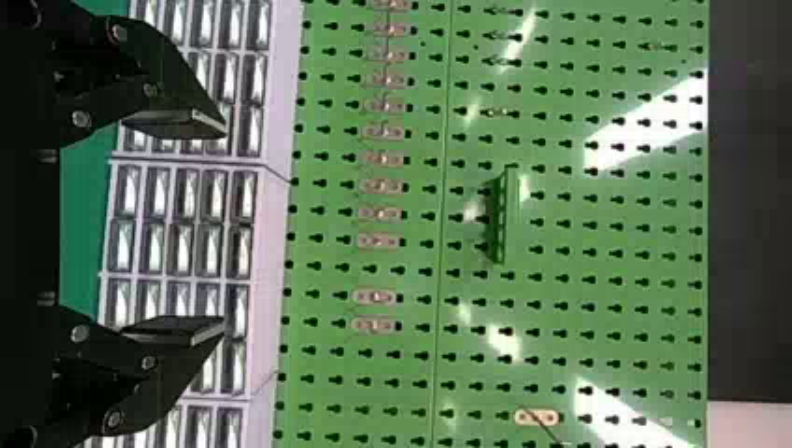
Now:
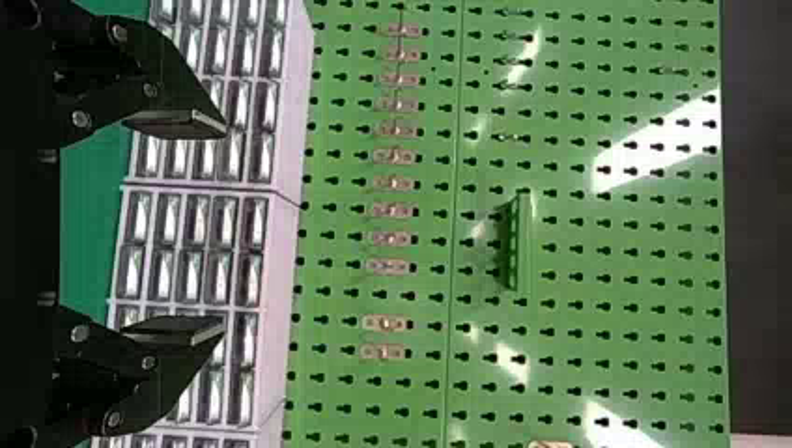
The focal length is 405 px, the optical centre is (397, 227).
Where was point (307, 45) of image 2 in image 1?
[295, 19]
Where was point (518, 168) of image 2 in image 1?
[507, 144]
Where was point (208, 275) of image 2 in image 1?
[198, 248]
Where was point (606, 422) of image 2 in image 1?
[589, 391]
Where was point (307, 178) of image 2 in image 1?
[297, 154]
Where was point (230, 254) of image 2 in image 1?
[221, 228]
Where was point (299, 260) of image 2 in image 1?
[290, 235]
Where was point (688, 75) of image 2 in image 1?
[676, 51]
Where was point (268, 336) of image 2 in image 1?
[259, 311]
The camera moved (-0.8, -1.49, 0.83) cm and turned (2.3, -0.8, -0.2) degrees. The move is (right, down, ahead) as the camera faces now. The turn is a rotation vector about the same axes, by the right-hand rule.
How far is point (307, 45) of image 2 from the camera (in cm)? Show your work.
Match in image 1: (295, 19)
Lens distortion: small
With the camera's turn undone = (295, 19) rotated by (-2.3, 0.8, 0.2) degrees = (304, 39)
Shift in y = 39 - 45 = -6 px, too small to triangulate
Depth by eye ≈ 71.2 cm
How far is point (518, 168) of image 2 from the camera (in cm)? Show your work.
Match in image 1: (507, 144)
Lens distortion: small
With the camera's turn undone = (507, 144) rotated by (-2.3, 0.8, 0.2) degrees = (513, 161)
Shift in y = 161 - 168 = -7 px, too small to triangulate
Depth by eye ≈ 74.3 cm
